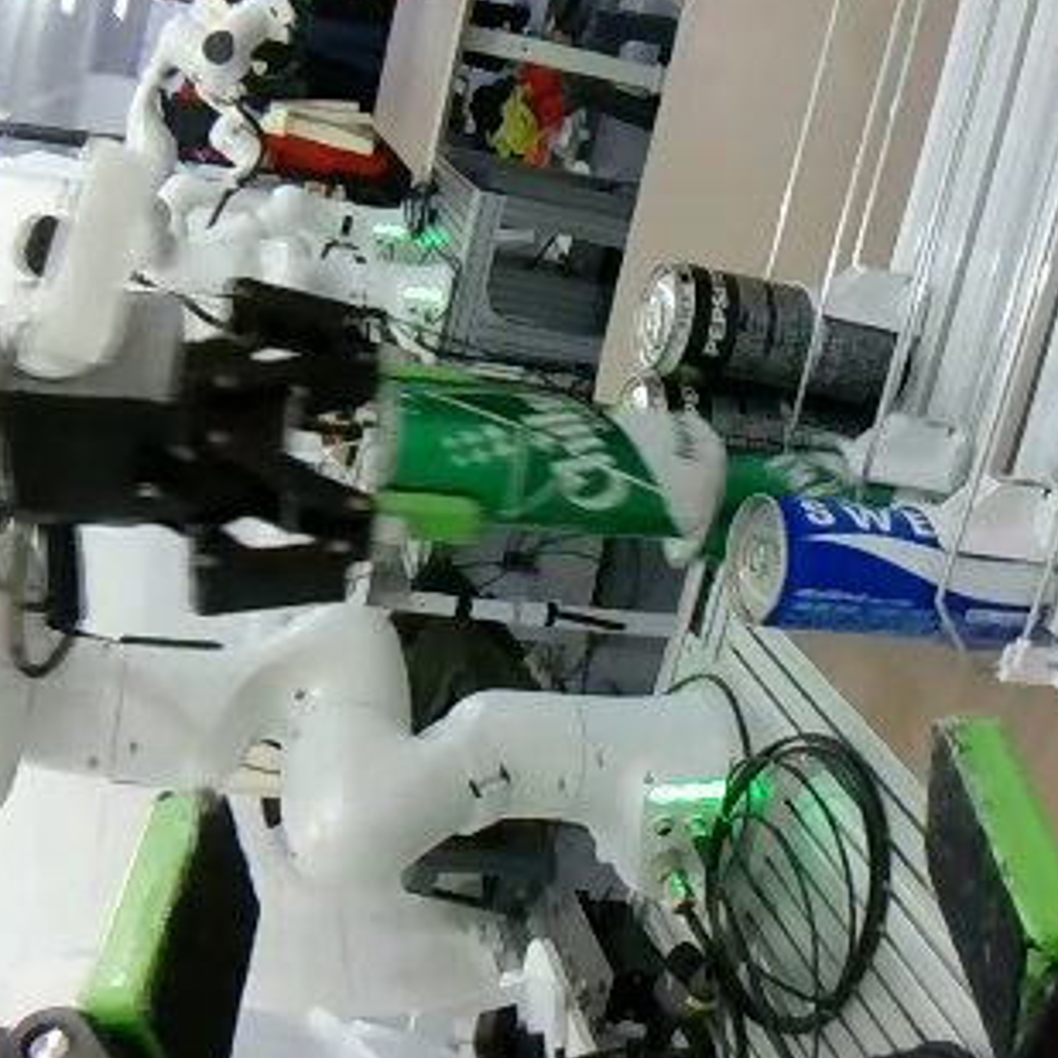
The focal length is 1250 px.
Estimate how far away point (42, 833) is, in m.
3.261
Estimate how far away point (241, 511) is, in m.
0.425
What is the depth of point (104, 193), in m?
0.353
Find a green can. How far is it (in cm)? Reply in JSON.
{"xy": [522, 457], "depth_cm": 46.1}
